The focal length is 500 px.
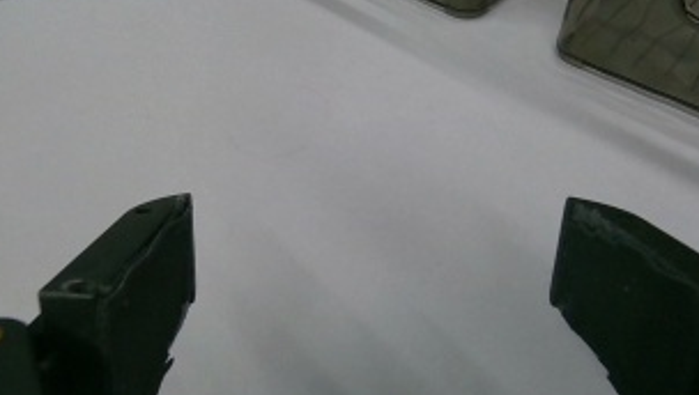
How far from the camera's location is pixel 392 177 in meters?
0.16

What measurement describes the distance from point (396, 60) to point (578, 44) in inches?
2.62

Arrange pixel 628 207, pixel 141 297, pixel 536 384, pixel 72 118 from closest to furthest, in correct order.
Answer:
pixel 141 297 → pixel 536 384 → pixel 628 207 → pixel 72 118

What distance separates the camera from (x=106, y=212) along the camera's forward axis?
164 millimetres

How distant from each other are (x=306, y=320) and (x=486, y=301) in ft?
0.16

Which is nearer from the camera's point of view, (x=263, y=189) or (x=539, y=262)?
(x=539, y=262)

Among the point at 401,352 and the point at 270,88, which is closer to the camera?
the point at 401,352

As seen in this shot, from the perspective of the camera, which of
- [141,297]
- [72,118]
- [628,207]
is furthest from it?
[72,118]

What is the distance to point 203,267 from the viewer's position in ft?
0.49

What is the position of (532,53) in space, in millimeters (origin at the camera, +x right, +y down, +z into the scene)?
(70, -56, 195)

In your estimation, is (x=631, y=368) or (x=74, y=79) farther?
(x=74, y=79)

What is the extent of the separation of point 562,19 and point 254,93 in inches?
5.09

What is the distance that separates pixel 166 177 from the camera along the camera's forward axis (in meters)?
0.17

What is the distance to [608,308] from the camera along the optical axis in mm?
83

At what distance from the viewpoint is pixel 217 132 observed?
183mm

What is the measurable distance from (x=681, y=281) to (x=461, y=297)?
71 mm

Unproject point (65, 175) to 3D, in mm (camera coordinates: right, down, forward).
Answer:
(-103, -8, 176)

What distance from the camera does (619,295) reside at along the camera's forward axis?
0.08 meters

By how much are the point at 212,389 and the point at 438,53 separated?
5.79 inches

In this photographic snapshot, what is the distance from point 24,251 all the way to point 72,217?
1.8 centimetres

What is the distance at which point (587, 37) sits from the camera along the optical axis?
18.2 centimetres

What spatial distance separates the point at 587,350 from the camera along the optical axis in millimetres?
126

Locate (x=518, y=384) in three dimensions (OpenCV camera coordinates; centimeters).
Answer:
(4.0, 4.5, 12.2)
